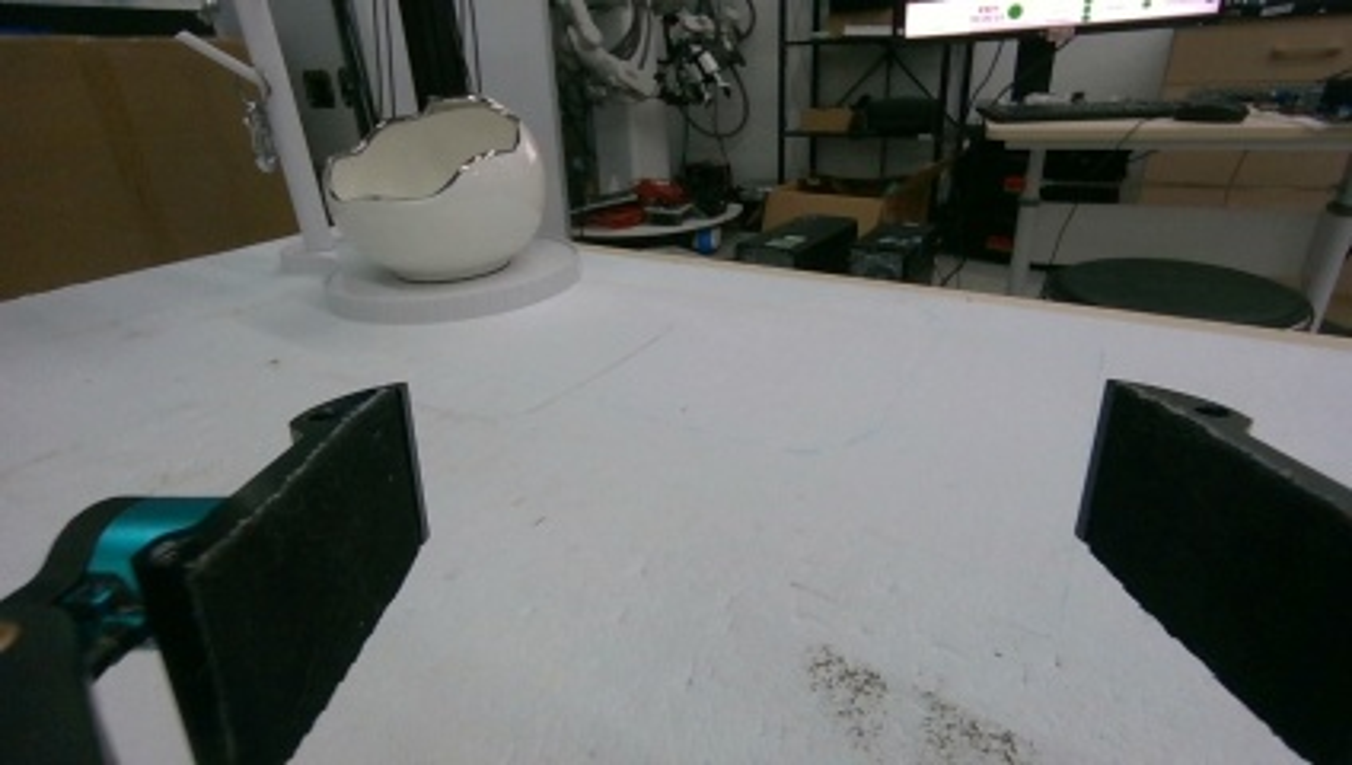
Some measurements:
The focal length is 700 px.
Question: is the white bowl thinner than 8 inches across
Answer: yes

